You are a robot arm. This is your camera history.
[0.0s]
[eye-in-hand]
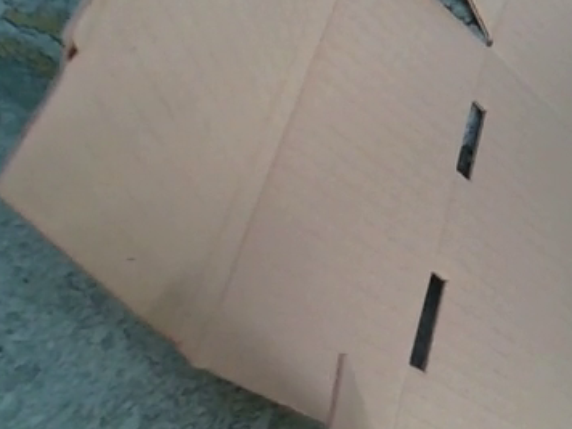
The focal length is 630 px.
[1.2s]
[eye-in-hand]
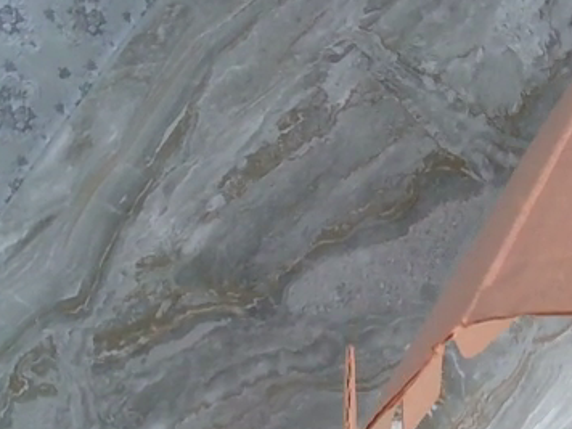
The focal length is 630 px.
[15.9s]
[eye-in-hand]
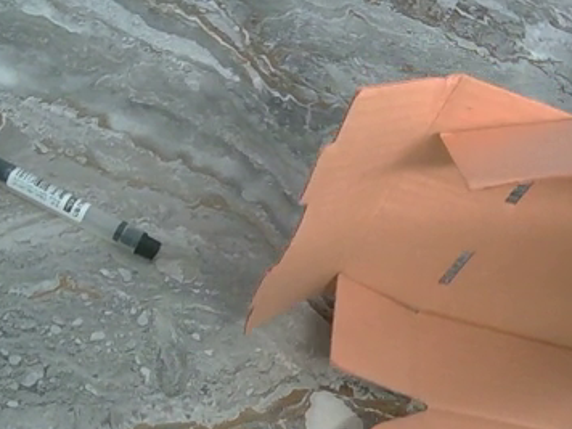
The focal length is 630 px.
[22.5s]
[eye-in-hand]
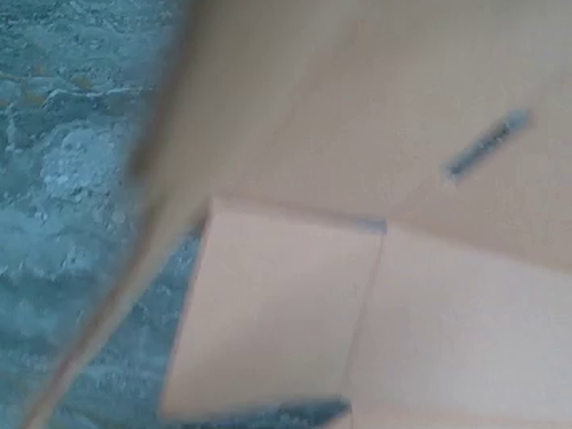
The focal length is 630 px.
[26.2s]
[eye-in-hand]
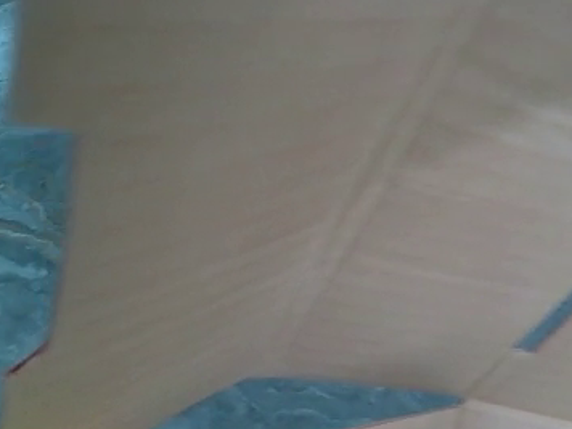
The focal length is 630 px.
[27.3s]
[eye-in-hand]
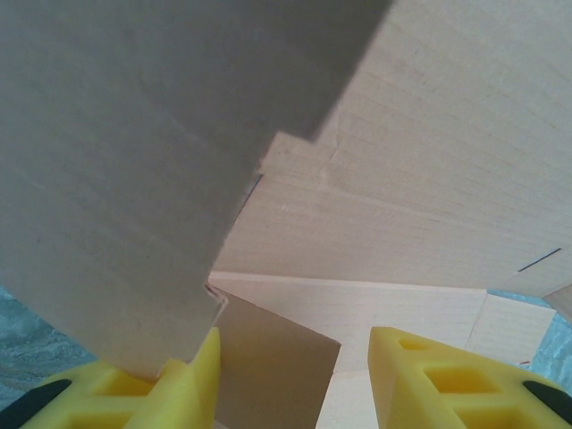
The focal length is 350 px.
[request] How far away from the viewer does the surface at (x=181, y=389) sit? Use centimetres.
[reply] 6.4
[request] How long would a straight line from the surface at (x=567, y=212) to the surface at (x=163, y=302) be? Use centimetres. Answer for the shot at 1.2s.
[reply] 43.3
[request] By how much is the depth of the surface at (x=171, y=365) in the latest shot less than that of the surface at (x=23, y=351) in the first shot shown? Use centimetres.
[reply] 2.2
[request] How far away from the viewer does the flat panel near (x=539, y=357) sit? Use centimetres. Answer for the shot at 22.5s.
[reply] 15.2
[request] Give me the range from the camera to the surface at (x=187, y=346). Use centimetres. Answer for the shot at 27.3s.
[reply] 7.1
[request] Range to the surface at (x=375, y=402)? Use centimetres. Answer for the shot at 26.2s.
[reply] 21.3
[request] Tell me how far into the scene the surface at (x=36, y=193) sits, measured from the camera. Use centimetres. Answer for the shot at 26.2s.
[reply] 25.0
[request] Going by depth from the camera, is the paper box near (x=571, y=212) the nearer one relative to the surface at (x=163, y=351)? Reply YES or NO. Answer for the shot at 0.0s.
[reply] NO.
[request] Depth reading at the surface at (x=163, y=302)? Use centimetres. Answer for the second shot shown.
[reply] 49.3
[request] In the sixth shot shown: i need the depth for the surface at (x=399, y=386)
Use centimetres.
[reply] 6.9
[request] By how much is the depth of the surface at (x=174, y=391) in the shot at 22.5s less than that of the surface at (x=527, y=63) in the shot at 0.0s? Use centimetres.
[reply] 6.2
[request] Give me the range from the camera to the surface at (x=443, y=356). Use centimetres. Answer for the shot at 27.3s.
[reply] 7.2
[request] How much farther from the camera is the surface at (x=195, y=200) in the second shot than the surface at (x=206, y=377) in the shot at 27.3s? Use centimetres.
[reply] 44.9
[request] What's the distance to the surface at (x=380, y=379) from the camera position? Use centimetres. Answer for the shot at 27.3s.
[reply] 8.3
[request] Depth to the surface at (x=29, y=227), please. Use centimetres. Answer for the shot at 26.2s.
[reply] 24.2
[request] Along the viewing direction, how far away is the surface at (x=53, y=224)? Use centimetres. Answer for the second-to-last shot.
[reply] 24.4
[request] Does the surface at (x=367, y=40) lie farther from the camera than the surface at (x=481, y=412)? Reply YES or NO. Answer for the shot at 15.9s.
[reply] YES.
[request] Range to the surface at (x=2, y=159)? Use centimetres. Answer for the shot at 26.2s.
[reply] 25.8
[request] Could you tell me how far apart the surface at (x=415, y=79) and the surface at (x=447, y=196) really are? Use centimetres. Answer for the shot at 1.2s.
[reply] 11.1
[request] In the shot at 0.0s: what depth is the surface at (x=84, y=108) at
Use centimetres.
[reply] 10.1
